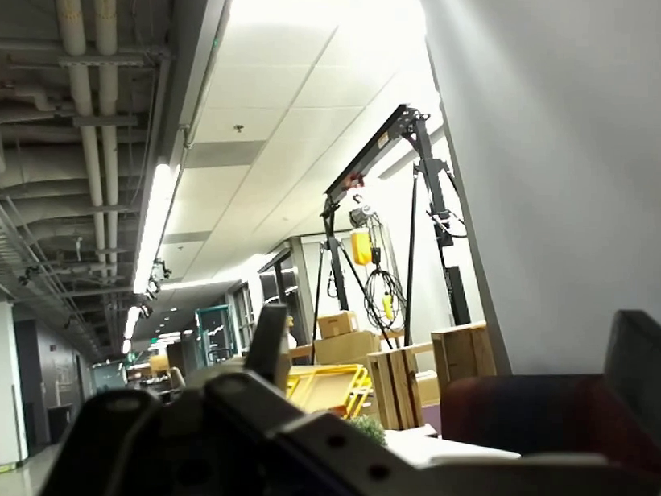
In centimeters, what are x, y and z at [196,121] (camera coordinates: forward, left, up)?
(399.0, 90.2, 85.0)

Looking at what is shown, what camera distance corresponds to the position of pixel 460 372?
248.5 centimetres

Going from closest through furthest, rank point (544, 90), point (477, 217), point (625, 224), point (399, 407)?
point (625, 224)
point (544, 90)
point (477, 217)
point (399, 407)

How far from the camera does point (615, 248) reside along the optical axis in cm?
172.4

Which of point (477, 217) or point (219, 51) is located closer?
point (477, 217)

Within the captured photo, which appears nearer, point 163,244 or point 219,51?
point 219,51

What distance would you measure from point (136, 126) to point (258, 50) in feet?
5.955

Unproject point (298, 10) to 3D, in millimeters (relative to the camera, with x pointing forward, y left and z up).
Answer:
(3087, 167, 1227)

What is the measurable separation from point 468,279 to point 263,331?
11.963ft

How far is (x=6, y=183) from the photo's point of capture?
188.59 inches

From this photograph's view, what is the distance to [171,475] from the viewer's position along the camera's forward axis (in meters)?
0.112

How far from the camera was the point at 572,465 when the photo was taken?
0.092 metres

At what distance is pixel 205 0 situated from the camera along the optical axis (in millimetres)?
2884

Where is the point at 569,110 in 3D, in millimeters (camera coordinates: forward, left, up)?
(1868, -754, 433)

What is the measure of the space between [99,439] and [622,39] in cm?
188.4

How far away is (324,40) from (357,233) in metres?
1.804

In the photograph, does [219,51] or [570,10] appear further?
[219,51]

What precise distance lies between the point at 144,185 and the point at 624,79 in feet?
15.436

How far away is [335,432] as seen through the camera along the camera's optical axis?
92 mm

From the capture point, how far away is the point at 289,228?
705.7 cm

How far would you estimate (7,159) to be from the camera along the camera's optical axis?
499.7 centimetres

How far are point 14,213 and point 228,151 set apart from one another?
2373 mm

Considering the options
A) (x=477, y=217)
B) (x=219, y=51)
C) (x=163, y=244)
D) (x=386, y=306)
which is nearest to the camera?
(x=477, y=217)
